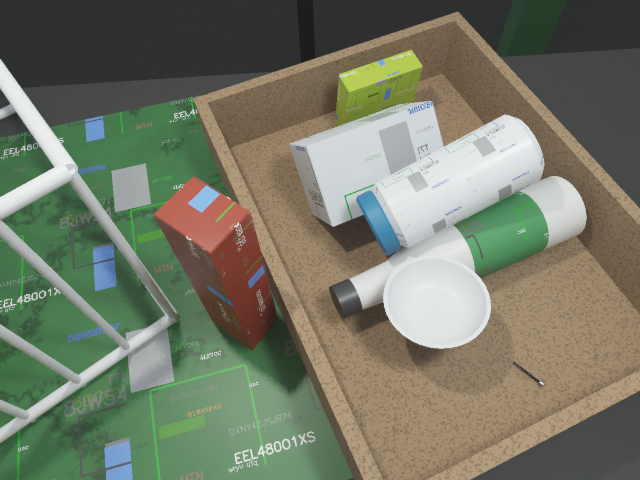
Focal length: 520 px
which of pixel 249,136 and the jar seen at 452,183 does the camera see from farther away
pixel 249,136
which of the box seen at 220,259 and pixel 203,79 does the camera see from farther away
pixel 203,79
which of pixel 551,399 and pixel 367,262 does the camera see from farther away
pixel 367,262
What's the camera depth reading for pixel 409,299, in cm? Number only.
42.4
